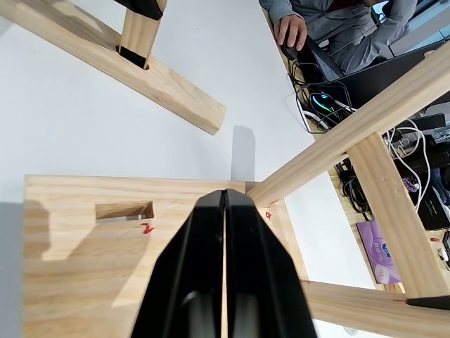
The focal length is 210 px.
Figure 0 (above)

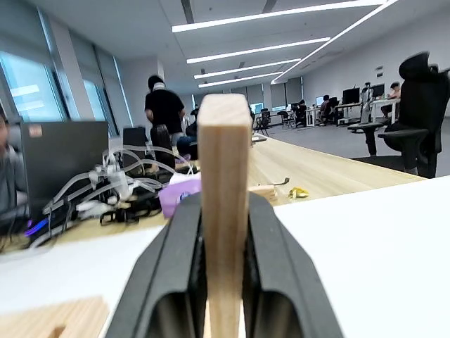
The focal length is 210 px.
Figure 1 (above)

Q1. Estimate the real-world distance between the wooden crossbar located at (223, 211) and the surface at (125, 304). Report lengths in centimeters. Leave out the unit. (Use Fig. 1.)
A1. 3.3

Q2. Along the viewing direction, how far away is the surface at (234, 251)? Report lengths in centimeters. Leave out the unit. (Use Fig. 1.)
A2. 6.9

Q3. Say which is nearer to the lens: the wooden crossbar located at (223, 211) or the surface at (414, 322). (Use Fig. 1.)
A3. wooden crossbar located at (223, 211)

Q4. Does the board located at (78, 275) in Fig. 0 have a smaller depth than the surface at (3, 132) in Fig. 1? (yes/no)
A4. Yes

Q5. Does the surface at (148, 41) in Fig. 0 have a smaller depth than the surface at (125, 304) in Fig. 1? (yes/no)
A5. No

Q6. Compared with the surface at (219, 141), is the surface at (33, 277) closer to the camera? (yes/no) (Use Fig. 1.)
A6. No

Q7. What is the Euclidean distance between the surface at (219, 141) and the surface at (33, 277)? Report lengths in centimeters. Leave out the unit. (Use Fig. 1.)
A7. 42.7

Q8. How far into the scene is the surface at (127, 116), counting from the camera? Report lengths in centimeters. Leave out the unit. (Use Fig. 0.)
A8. 19.7

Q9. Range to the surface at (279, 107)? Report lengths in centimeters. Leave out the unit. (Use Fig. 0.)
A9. 39.8

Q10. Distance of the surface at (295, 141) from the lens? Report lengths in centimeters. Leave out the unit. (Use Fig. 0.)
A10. 38.7

